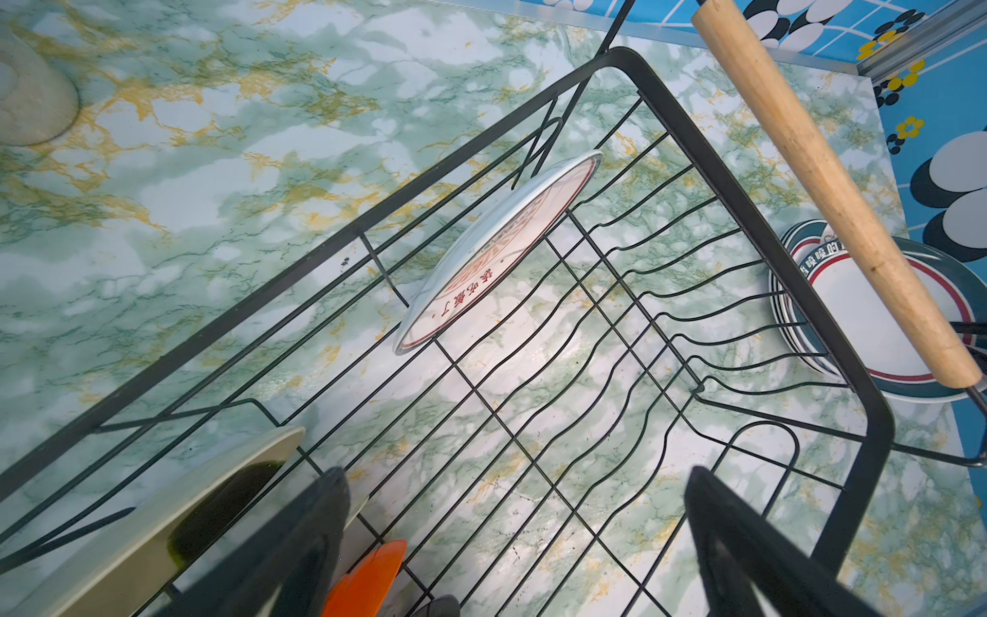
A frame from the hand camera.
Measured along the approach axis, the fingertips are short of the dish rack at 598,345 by 0.220 meters.
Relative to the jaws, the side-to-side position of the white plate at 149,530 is 0.144 meters left.
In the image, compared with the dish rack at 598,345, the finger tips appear lower.
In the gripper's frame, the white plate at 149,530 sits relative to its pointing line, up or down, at 0.054 meters down.
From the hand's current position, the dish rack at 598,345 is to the right.
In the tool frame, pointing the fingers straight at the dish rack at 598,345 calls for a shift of 0.086 meters right and 0.115 meters down.
